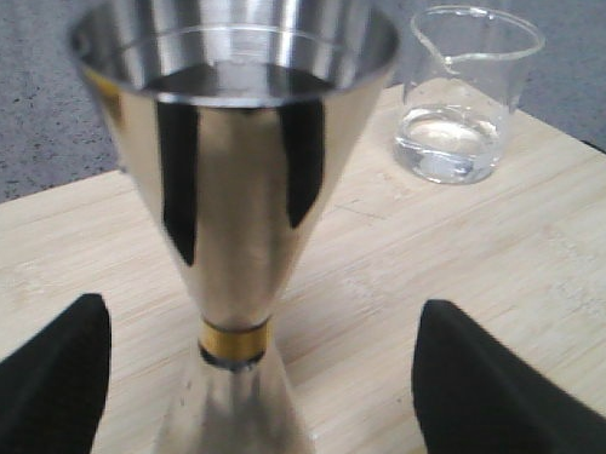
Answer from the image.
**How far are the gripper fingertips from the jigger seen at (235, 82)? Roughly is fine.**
2 in

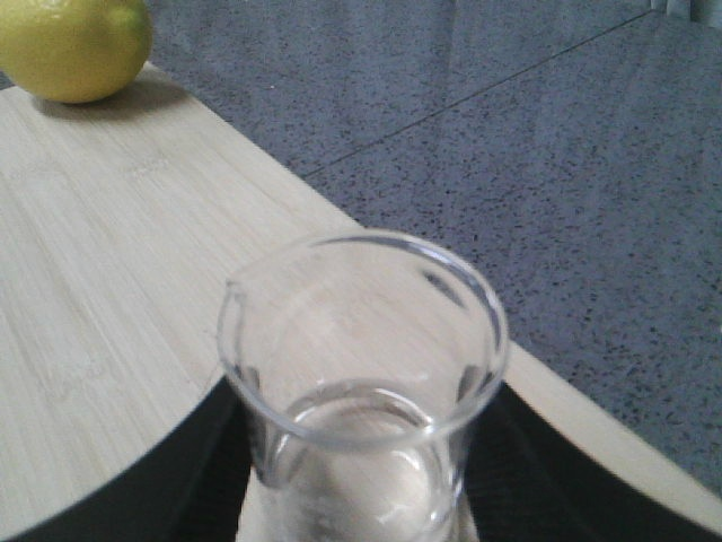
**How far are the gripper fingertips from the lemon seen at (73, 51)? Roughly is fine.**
9 in

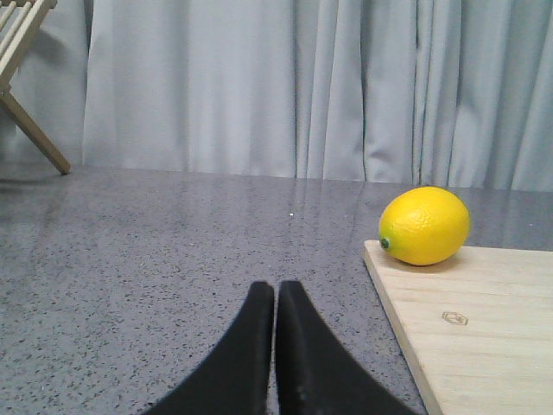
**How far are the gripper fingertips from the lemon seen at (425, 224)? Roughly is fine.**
10 in

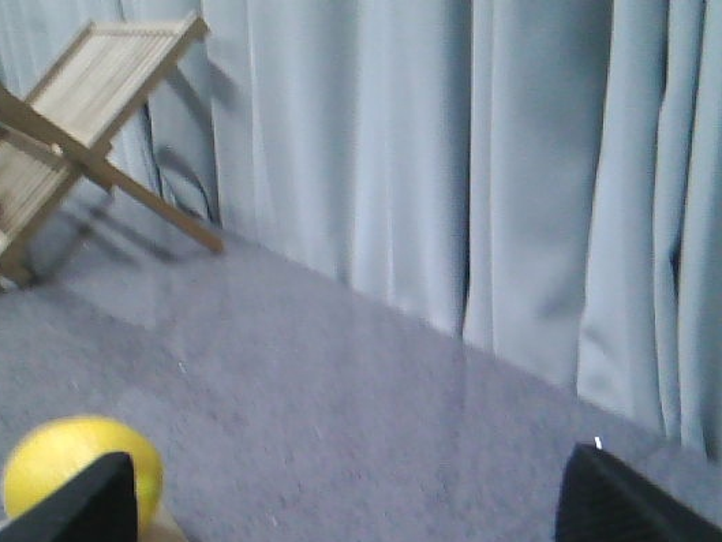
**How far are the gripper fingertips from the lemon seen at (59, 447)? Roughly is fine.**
10 in

